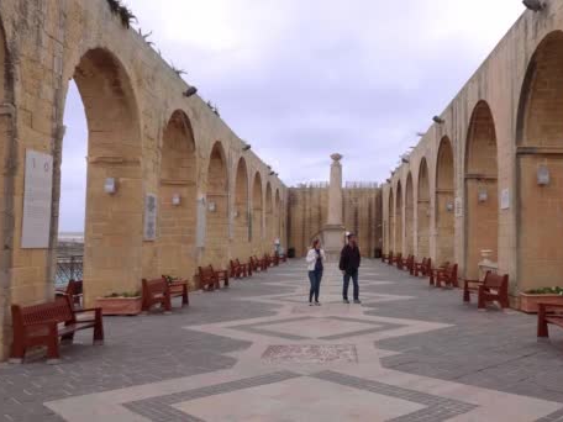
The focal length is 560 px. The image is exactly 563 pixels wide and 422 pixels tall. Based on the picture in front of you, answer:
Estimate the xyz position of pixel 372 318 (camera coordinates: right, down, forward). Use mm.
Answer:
(1544, 1837, 9548)

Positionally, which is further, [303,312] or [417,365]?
[303,312]

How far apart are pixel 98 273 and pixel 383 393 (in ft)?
23.8

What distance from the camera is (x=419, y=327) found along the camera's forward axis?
28.1 feet

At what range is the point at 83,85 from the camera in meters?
10.2

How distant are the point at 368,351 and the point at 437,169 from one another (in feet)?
44.4

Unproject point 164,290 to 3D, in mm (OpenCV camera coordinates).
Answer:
(-2190, 1498, 10687)

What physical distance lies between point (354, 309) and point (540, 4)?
625cm

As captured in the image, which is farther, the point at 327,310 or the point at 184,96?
the point at 184,96

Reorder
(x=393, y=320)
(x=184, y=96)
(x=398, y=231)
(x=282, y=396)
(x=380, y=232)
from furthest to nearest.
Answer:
(x=380, y=232)
(x=398, y=231)
(x=184, y=96)
(x=393, y=320)
(x=282, y=396)

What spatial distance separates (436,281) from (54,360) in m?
12.0

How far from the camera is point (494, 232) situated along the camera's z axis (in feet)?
48.2

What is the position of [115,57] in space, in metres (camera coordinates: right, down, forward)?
(-2.81, -2.61, 9.68)

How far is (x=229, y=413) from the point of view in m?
4.38

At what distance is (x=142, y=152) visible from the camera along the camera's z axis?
1088 centimetres

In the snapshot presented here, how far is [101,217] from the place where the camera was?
10.8 m

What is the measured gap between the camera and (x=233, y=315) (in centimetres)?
1017

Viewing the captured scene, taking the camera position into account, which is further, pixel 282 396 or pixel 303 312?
pixel 303 312

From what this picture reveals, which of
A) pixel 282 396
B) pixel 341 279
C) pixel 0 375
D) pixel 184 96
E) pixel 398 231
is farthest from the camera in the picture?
pixel 398 231

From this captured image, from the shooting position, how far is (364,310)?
35.2 ft

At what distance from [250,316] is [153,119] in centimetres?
459

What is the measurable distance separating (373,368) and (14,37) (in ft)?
17.6

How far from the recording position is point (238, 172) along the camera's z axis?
23.4 metres
